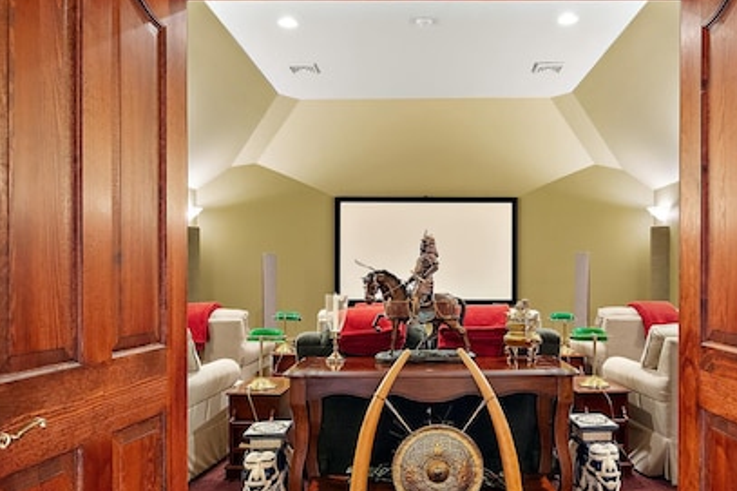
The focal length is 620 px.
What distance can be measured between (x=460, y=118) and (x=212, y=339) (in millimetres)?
3693

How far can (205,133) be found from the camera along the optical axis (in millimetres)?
6264

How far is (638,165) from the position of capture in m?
6.82

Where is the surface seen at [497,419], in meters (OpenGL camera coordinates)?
(0.54, -0.72, -2.51)

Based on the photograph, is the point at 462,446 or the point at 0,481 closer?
the point at 0,481

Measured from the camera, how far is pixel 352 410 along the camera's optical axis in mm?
3069

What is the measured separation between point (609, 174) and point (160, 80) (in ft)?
21.7

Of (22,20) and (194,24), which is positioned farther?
(194,24)

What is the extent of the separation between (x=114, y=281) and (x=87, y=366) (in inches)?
8.5

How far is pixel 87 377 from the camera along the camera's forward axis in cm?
148

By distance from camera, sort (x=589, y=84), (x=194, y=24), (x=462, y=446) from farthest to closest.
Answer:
(x=589, y=84)
(x=194, y=24)
(x=462, y=446)

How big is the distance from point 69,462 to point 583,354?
389cm

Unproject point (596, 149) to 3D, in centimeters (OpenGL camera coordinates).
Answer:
(266, 111, -707)

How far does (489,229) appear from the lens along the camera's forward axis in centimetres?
766

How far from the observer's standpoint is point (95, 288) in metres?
1.51

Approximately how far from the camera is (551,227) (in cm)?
762

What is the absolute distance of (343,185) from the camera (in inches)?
307

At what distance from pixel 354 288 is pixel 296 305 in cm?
74

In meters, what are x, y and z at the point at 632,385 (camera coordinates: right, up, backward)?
(1.66, -0.87, -3.71)

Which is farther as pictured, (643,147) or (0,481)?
(643,147)

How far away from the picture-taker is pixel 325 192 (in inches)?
310

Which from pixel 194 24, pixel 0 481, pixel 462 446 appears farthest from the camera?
pixel 194 24

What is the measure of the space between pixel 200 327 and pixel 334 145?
3073mm
